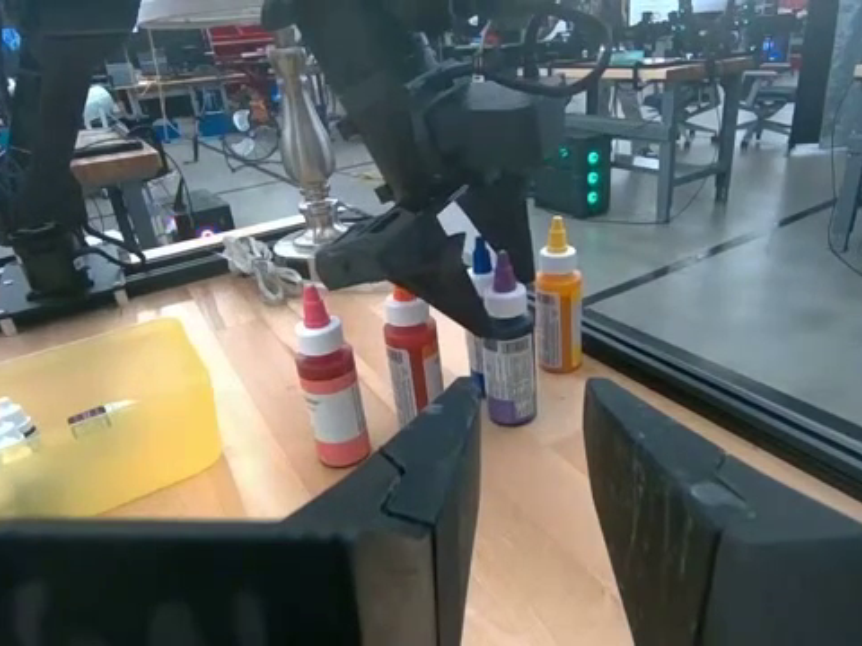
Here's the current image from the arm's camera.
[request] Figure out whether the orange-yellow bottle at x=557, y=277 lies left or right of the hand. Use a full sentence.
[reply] The lateral correction needed for the orange-yellow bottle at x=557, y=277 is to the right.
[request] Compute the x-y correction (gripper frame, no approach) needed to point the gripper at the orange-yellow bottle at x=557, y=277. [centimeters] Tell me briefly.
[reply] You'd move 5.4 cm to the right and 6.3 cm down.
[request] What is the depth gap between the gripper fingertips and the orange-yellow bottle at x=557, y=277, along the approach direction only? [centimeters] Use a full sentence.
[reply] The forward distance from the fingertips along the approach axis to the orange-yellow bottle at x=557, y=277 is 31.7 cm.
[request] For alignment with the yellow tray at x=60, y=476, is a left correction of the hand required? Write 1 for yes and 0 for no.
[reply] 1
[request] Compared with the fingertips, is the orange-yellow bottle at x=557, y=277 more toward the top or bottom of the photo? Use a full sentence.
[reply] The orange-yellow bottle at x=557, y=277 is closer to the top edge than the fingertips.
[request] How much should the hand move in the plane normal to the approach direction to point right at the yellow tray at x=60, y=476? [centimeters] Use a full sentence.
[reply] It's 24.0 cm to the left and 13.8 cm down in the gripper's frame.
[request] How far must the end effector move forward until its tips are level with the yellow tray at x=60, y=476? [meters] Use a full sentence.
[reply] Depth-wise, along the approach, the yellow tray at x=60, y=476 lies in front of the fingers by 0.175 m.
